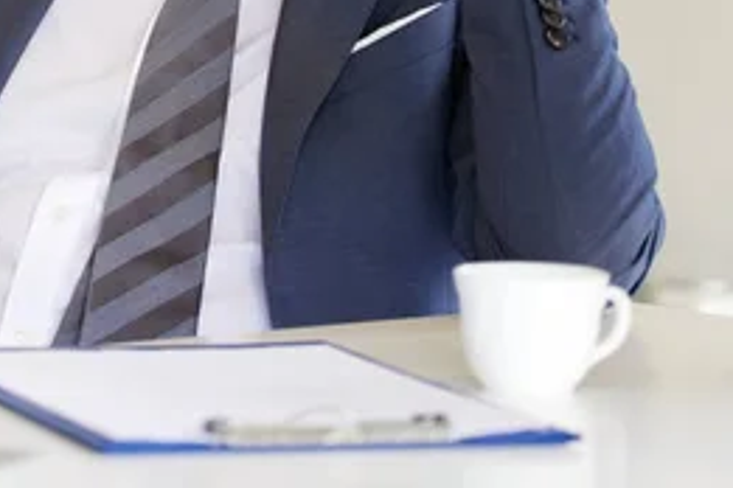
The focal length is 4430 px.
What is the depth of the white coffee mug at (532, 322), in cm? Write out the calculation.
Edge pixels: (459, 328), (631, 328)
Real size across the line of sight ≈ 10.6 cm
Size in the image = 631 − 459 = 172 px
Distance = focal length × real size / size in the image = 4430 × 10.6 / 172 = 273.0 cm
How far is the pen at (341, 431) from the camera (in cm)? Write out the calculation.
Edge pixels: (206, 434), (450, 426)
Real size across the line of sight ≈ 14.2 cm
Size in the image = √((450 − 206)² + (434 − 426)²) = 244 px
Distance = focal length × real size / size in the image = 4430 × 14.2 / 244 = 257.8 cm
